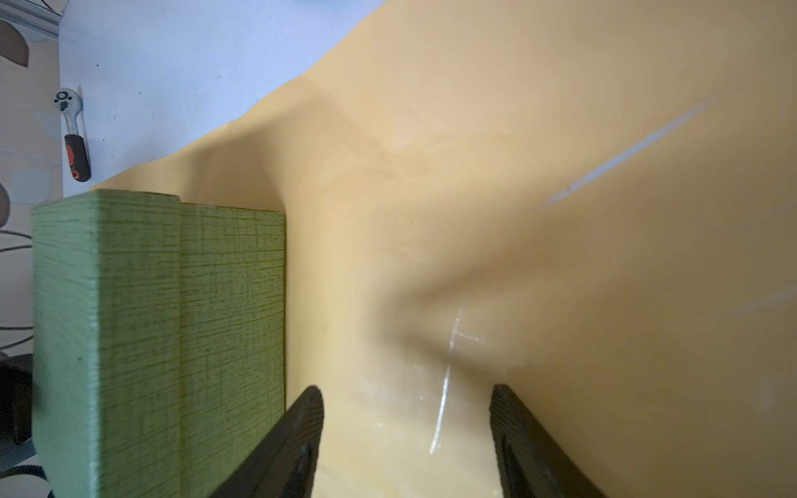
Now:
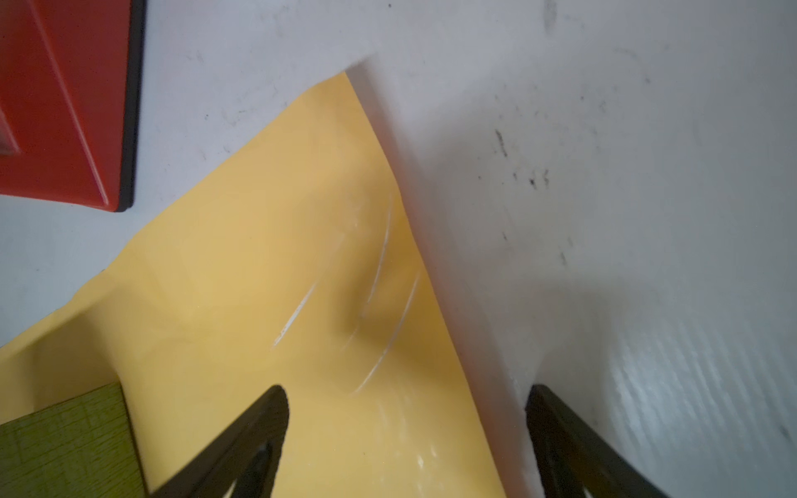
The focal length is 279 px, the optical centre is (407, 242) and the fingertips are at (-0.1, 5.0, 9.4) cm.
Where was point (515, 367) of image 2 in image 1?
out of view
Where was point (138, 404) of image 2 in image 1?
[302, 241]
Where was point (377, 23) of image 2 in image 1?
out of view
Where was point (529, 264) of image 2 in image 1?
out of view
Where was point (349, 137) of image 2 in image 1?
out of view
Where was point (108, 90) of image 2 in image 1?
out of view
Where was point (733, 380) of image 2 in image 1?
out of view
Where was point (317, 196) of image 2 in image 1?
out of view
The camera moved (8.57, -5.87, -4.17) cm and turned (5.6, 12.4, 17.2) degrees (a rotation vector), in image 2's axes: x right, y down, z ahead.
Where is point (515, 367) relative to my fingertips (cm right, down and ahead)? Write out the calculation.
Match in image 1: out of view, so can't triangulate
Estimated depth ~ 9.9 cm
Right of the camera ~ 3.9 cm
Down from the camera ~ 4.2 cm
Offset = (right, down, depth) - fingertips = (3.9, 4.2, 9.9) - (-0.1, 5.0, 9.4) = (4.0, -0.8, 0.5) cm
Between the fingers? maybe
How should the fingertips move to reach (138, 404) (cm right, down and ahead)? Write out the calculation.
Match in image 1: (302, 241)
Lens distortion: small
Corrected for the turn = (302, 241) rotated by (-5.6, -12.4, -17.2) degrees = (235, 314)
Shift in x = 235 - 138 = 97 px
Pixels from centre = 235 - 407 = -172 px
Depth = (focal length * move right - pixels from centre * move ahead) / shift = (279 * 8.57 - (-172) * (-4.17)) / 97 = (2391.03 - 717.24) / 97 = 1673.79 / 97 = 17.3 cm
Right of the camera ~ -16.9 cm
Down from the camera ~ 9.5 cm
Offset = (right, down, depth) - fingertips = (-16.9, 9.5, 17.3) - (-0.1, 5.0, 9.4) = (-16.8, 4.5, 7.9) cm
Between the fingers? no
